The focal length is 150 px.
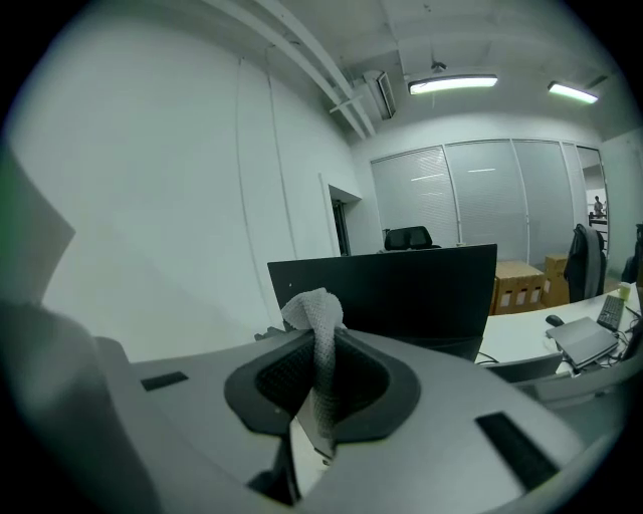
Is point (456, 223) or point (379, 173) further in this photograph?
point (379, 173)

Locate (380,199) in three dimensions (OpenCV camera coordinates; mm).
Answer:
(910, -917, 2324)

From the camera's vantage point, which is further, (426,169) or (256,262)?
(426,169)

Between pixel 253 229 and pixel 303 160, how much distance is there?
822mm

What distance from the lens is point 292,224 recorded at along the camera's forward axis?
102.3cm

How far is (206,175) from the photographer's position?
0.548 metres

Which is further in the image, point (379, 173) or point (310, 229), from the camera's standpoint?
point (379, 173)

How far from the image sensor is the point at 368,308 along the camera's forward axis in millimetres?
356

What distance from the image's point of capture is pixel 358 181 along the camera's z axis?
2.416 m

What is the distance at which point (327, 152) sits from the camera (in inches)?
61.29

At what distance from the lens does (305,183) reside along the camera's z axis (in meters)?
1.177

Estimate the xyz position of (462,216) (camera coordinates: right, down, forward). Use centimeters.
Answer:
(202.1, -57.3, 174.5)

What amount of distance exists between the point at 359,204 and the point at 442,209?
1326 mm

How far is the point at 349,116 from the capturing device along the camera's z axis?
5.300 feet

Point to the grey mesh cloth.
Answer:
(322, 377)

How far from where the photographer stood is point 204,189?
21.50 inches

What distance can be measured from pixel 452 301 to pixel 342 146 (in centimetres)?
248.0

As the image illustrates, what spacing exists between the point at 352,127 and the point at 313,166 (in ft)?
5.862
